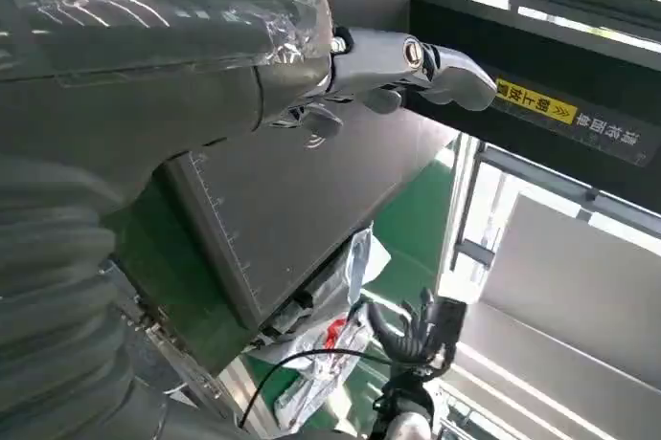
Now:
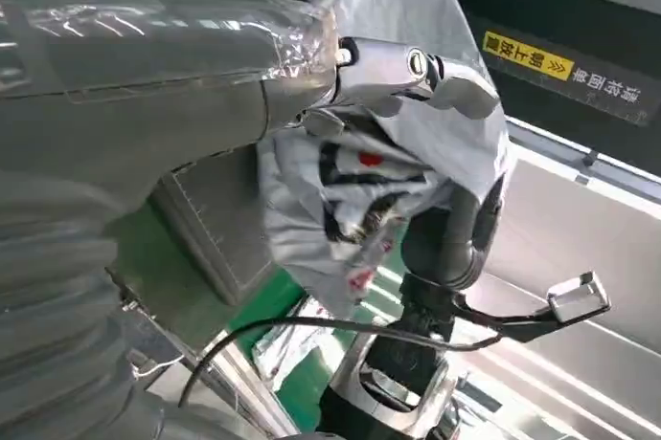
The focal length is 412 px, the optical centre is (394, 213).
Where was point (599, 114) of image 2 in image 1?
[601, 155]
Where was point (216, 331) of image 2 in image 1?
[234, 358]
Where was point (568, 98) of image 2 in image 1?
[572, 139]
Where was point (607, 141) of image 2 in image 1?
[609, 179]
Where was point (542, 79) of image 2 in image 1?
[548, 122]
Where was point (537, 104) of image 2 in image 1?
[544, 145]
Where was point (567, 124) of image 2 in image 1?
[571, 164]
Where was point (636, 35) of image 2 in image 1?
[634, 86]
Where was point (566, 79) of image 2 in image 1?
[570, 123]
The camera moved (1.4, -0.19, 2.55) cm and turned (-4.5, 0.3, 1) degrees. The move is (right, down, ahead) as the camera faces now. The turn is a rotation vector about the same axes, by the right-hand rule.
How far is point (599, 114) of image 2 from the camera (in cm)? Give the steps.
Match in image 1: (601, 155)
Lens distortion: small
Without the rotation = (601, 155) rotated by (4.5, -0.3, -1) degrees = (600, 118)
Parallax in y = 118 - 114 = 4 px, too small to triangulate
Depth by eye ≈ 38.5 cm
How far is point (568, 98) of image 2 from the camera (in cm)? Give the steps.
Match in image 1: (572, 139)
Lens distortion: small
Without the rotation = (572, 139) rotated by (4.5, -0.3, -1) degrees = (571, 102)
Parallax in y = 102 - 98 = 4 px, too small to triangulate
Depth by eye ≈ 39.2 cm
